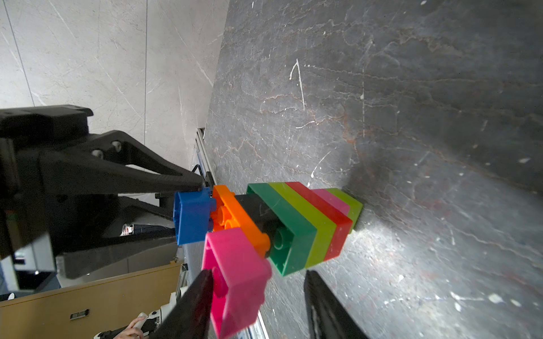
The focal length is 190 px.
the pink square brick near (x=242, y=272) camera distance ... 3.2 inches.
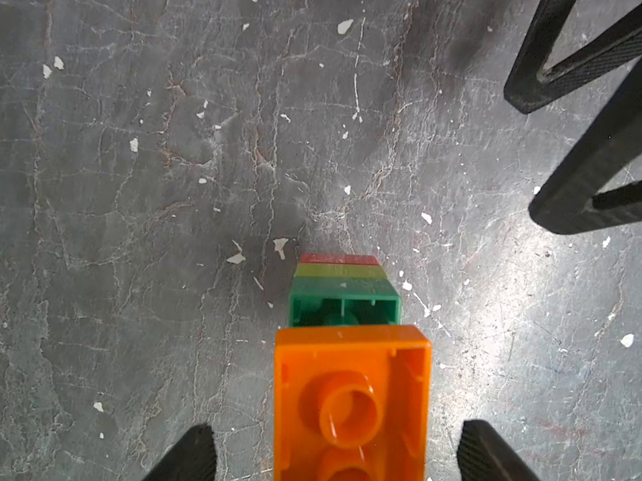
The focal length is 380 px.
the orange oblong plastic brick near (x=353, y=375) camera distance ... 3.1 inches.
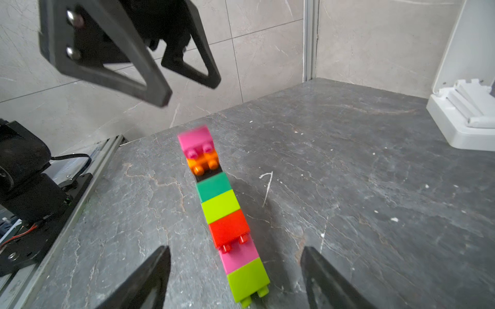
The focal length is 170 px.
the pink square brick near (x=243, y=253) camera distance ... 5.7 inches.
